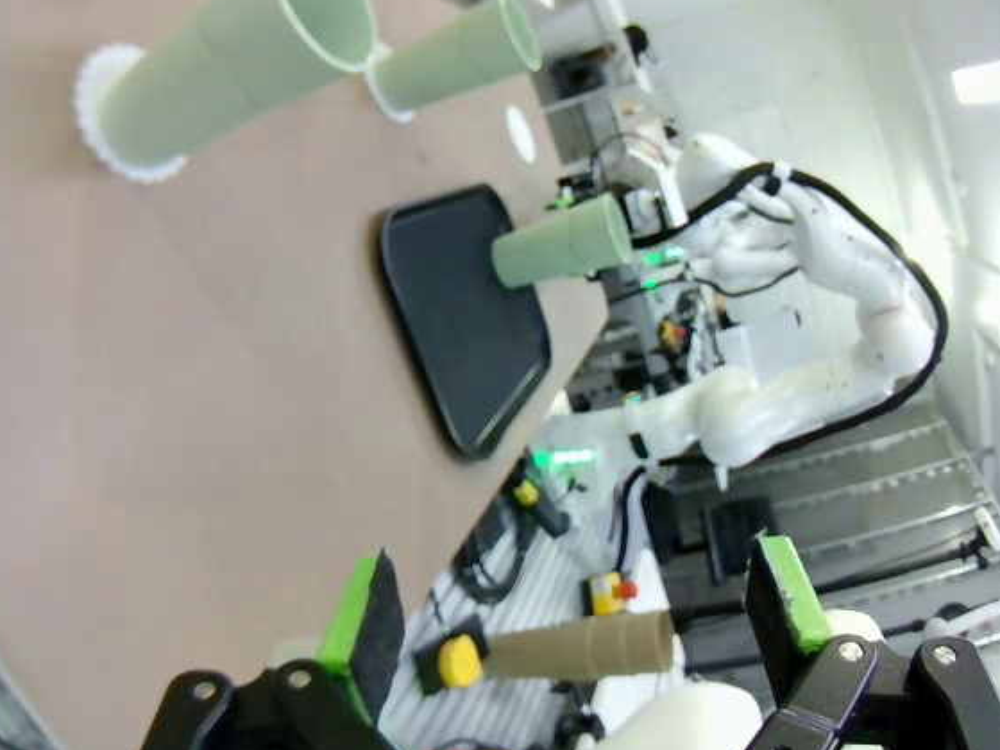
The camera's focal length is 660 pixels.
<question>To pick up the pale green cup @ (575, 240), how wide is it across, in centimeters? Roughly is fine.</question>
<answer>8 centimeters</answer>
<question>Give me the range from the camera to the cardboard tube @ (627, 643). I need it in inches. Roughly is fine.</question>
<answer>30 inches</answer>
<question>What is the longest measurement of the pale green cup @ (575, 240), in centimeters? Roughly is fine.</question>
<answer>17 centimeters</answer>
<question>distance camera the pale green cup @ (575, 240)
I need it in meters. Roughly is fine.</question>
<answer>0.76 meters</answer>
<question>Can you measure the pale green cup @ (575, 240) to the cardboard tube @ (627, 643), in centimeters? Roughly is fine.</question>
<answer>50 centimeters</answer>
